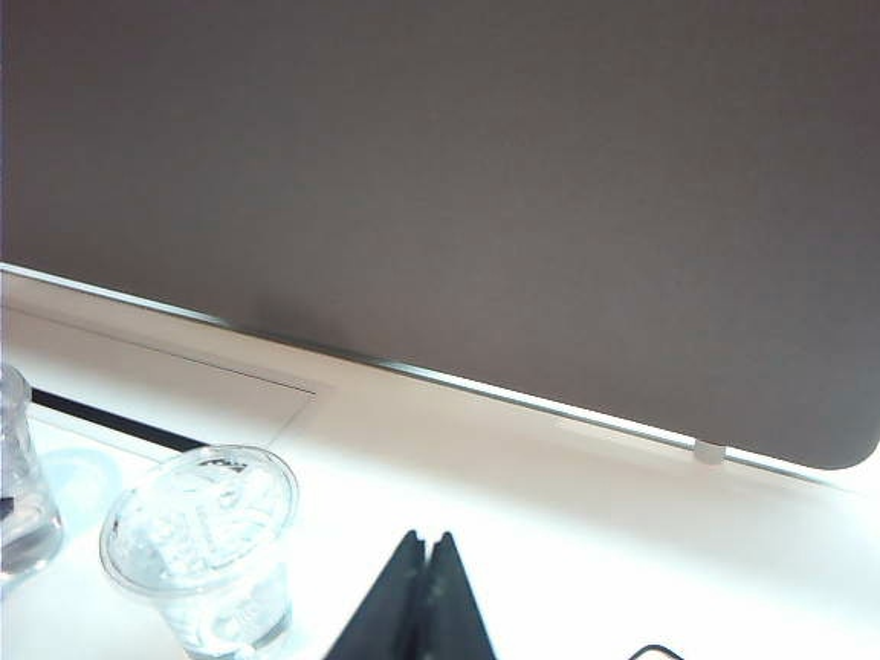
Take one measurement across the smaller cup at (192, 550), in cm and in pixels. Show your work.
Physical size ~ 8.6 cm
Edges: (99, 545), (281, 556)
Apparent size = sqrt((281 - 99)**2 + (556 - 545)**2) = 182 px
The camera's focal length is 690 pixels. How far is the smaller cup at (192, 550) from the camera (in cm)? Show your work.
Distance = focal length * physical size / apparent size = 690 * 8.6 / 182 = 32.6 cm
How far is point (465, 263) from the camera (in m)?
0.509
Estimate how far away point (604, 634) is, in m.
0.415
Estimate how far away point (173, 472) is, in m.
0.379
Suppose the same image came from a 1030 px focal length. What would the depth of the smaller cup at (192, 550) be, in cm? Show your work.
Distance = focal length * physical size / apparent size = 1030 * 8.6 / 182 = 48.7 cm
